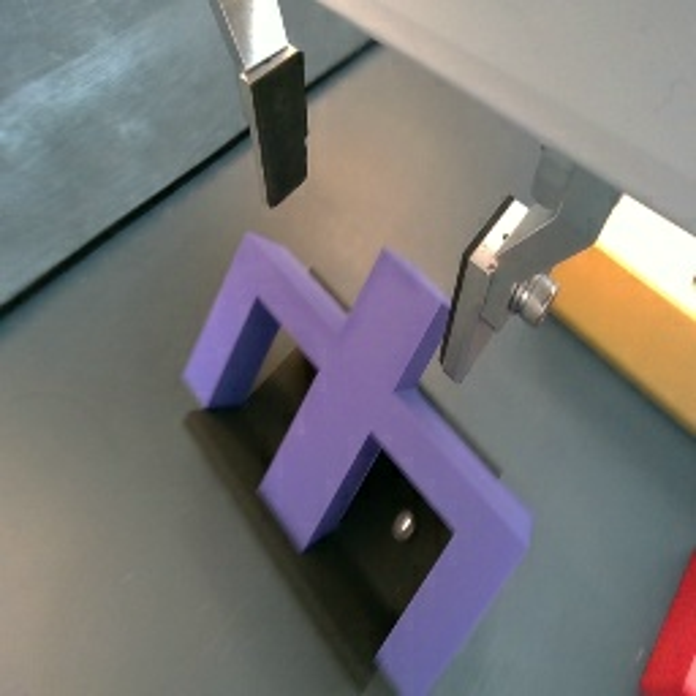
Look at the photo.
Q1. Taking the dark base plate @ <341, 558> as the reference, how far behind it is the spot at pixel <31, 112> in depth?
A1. 0.068 m

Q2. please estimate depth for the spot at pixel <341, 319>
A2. 0.195 m

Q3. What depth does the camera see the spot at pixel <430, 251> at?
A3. 0.295 m

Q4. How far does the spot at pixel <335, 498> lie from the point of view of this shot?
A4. 0.182 m

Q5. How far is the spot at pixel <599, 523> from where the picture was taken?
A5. 0.220 m

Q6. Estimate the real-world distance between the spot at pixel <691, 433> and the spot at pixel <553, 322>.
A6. 0.087 m

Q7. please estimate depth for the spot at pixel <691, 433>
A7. 0.240 m

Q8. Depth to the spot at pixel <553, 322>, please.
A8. 0.271 m

